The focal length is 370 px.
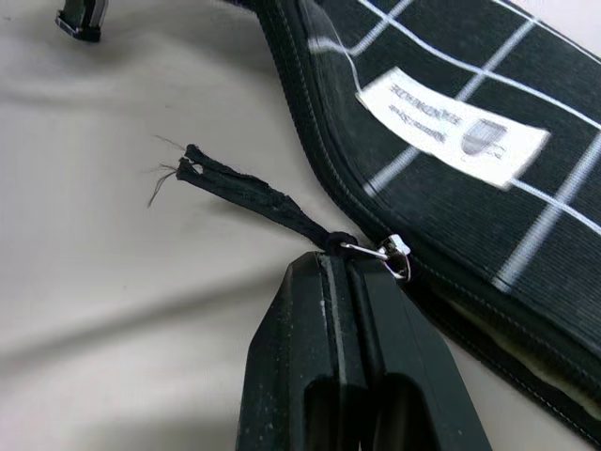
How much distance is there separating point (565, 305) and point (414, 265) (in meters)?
0.03

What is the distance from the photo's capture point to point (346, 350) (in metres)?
0.06

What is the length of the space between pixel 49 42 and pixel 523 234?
180mm

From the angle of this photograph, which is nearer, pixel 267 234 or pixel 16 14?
pixel 267 234

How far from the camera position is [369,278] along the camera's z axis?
0.238 ft

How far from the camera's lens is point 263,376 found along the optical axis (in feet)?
0.19

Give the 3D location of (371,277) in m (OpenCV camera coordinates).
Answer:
(0.015, 0.010, 0.073)

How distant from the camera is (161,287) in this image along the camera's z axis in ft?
0.32

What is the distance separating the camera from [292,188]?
0.11m

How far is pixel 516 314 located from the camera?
82 mm

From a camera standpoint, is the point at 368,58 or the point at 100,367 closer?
the point at 100,367

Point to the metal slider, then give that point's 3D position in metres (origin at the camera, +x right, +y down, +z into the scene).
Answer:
(394, 252), at (0.024, 0.007, 0.089)

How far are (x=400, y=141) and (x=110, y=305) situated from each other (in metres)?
0.09

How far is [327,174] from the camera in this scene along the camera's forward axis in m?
0.10

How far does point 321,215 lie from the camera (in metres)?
0.10

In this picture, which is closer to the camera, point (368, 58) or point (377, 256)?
point (377, 256)

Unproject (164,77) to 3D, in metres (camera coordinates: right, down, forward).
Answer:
(-0.049, -0.055, 0.137)

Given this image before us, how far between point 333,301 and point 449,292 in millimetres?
36
